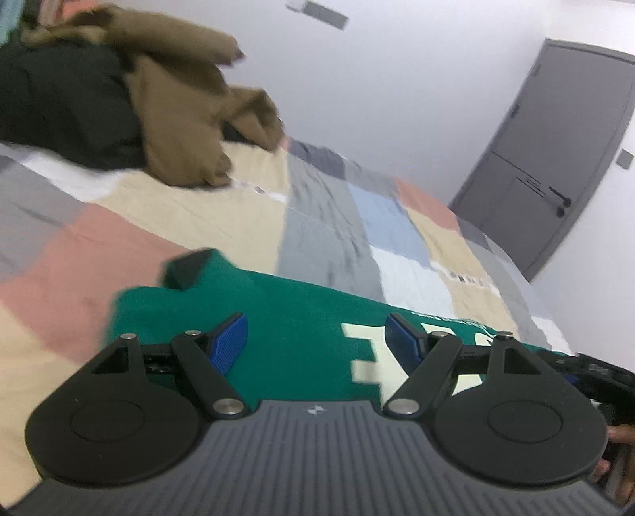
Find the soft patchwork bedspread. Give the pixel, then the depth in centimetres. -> <324, 238>, 44.3 cm
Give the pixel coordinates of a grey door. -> <555, 158>
